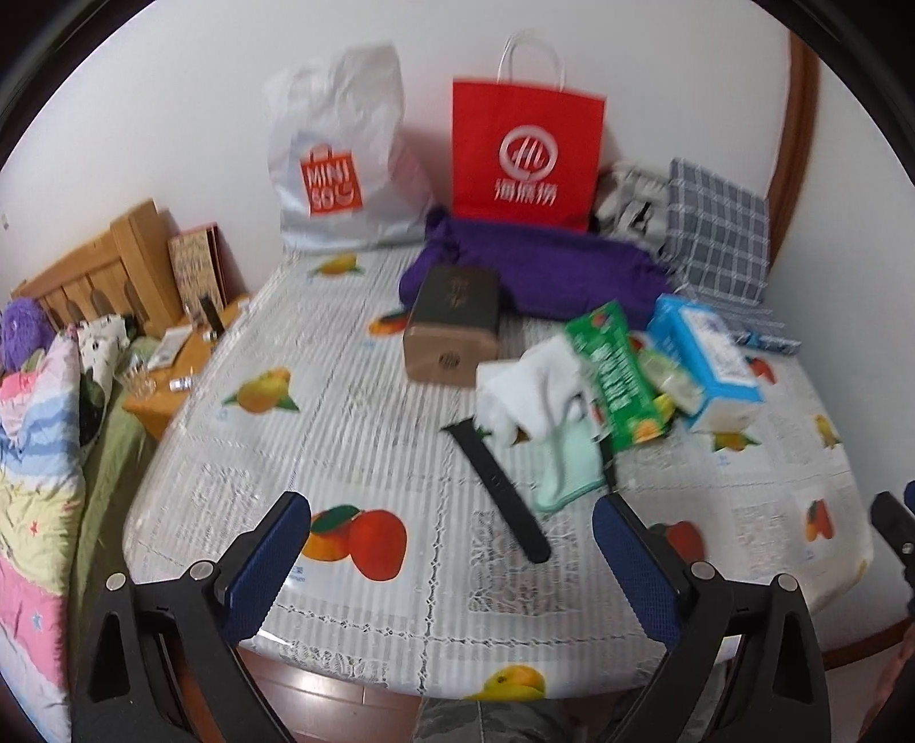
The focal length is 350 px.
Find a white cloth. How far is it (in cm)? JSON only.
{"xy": [535, 395], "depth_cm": 24.3}
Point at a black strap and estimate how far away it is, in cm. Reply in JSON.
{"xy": [522, 524], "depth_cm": 24.4}
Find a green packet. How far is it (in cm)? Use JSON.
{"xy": [624, 398], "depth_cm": 27.0}
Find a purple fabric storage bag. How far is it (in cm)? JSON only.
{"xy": [557, 274], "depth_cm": 46.7}
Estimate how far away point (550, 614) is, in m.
0.20
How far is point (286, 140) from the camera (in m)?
0.35
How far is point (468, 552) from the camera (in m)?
0.23
